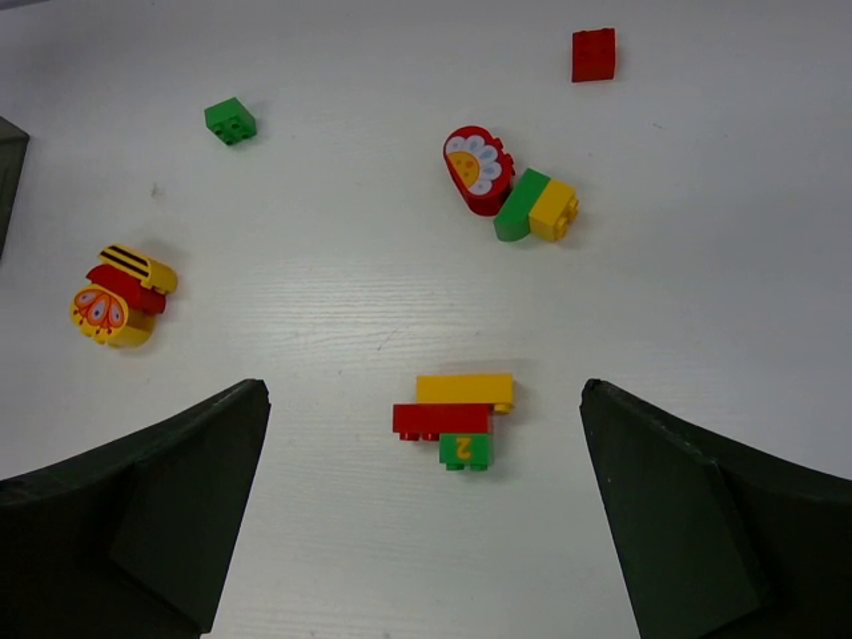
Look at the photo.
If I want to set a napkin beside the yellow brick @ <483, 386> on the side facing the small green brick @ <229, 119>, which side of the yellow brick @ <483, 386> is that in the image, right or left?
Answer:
left
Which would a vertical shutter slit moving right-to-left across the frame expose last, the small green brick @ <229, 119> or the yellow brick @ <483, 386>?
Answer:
the small green brick
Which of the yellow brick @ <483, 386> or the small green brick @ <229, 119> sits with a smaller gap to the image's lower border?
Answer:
the yellow brick
